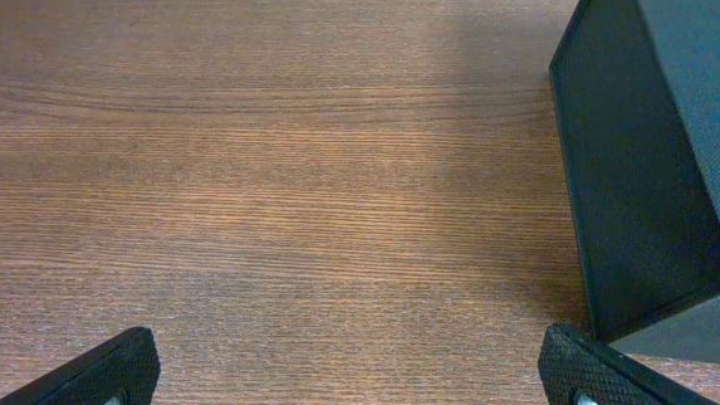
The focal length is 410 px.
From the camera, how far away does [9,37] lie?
30.8 centimetres

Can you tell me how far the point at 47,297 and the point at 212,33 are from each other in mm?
209

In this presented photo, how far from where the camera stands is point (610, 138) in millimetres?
188

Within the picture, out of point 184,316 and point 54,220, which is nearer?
point 184,316

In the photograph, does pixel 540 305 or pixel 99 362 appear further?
pixel 540 305

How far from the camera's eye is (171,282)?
205 millimetres

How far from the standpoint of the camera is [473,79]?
0.27 meters

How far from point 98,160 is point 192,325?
0.418ft

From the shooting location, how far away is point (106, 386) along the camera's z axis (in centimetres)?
7.4

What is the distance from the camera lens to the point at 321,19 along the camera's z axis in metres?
0.31

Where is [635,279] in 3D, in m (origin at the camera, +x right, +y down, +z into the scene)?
(0.107, 0.030, 0.160)

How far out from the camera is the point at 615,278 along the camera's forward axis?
0.572ft

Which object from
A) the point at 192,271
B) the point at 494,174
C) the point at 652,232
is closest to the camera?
the point at 652,232

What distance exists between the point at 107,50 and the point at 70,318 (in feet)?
0.67

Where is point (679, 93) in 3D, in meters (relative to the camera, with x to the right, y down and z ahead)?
(0.115, -0.039, 0.147)

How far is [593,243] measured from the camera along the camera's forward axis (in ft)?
0.65

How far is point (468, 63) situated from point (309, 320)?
0.20m

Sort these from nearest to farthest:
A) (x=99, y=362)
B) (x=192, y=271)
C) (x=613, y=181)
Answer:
1. (x=99, y=362)
2. (x=613, y=181)
3. (x=192, y=271)

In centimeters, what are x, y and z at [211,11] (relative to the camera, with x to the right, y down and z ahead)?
(-11.7, -15.0, 31.8)

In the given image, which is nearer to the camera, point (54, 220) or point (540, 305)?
point (540, 305)

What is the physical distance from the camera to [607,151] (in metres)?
0.19

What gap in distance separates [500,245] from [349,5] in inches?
8.69

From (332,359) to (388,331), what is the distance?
2.9 centimetres
